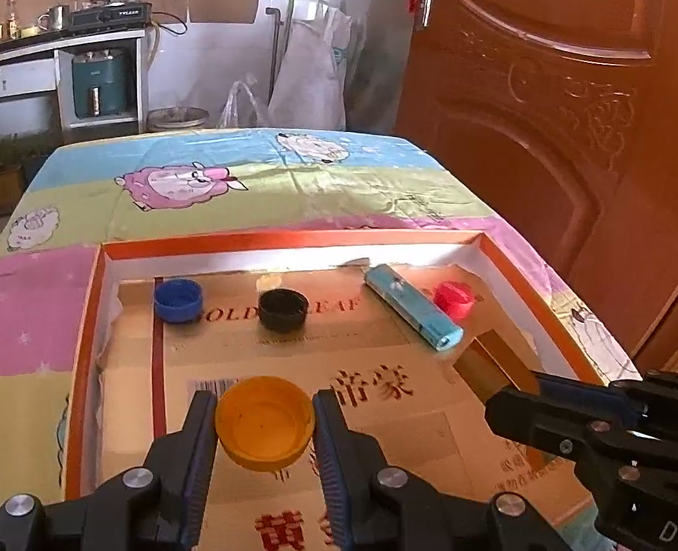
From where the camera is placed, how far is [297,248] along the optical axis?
27.9cm

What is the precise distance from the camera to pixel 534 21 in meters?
0.572

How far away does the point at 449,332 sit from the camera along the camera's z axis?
0.798 feet

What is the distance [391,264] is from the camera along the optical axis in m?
0.315

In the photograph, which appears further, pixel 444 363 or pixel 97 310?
pixel 444 363

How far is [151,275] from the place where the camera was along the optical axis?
9.77 inches

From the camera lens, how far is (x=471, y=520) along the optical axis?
0.070 meters

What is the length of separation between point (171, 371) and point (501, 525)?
0.175 meters

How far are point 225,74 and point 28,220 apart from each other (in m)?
1.750

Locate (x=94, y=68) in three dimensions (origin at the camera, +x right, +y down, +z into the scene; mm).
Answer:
(-925, -856, 1206)

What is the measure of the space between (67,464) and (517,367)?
186 millimetres

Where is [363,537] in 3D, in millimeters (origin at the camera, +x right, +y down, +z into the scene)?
(7, 51, 66)

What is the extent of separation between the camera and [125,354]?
0.192 meters

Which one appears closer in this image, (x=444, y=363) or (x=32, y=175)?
(x=444, y=363)

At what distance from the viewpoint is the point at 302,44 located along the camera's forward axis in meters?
1.332

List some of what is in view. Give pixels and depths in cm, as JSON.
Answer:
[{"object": "orange-rimmed tray", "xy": [484, 239], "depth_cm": 32.7}, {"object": "orange bottle cap", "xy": [264, 423], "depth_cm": 11.1}]

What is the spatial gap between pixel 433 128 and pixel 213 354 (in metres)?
0.879

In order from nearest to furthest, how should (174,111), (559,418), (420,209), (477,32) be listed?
1. (559,418)
2. (420,209)
3. (477,32)
4. (174,111)
